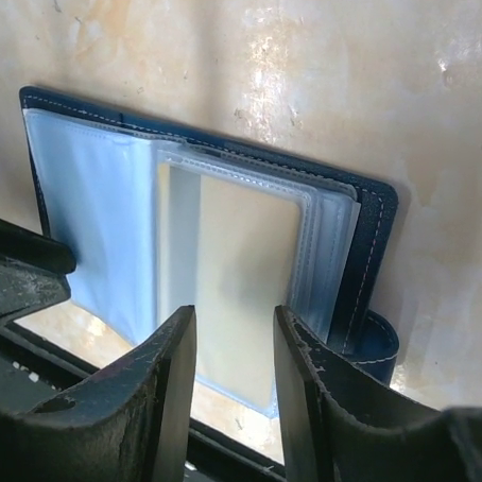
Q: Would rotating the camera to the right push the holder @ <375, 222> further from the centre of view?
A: No.
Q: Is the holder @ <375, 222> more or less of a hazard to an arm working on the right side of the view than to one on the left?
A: More.
